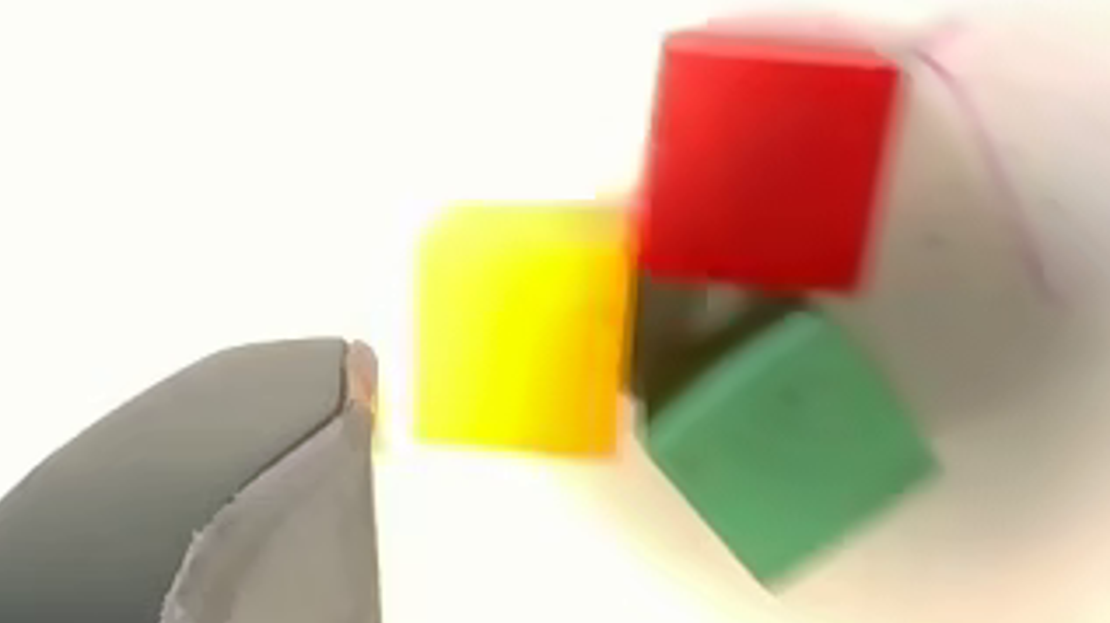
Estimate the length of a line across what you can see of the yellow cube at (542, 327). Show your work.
True size: about 4.1 cm
Edges: (413, 324), (633, 330)
Size in pixels = sqrt((633 - 413)^2 + (330 - 324)^2) = 220 px
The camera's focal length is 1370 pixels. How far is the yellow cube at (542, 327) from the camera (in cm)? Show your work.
Depth = focal length * true size / size in pixels = 1370 * 4.1 / 220 = 25.5 cm
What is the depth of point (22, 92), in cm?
29.6
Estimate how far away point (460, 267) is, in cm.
25.3
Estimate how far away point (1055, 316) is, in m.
0.27
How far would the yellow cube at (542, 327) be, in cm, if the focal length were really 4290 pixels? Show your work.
Depth = focal length * true size / size in pixels = 4290 * 4.1 / 220 = 80.0 cm
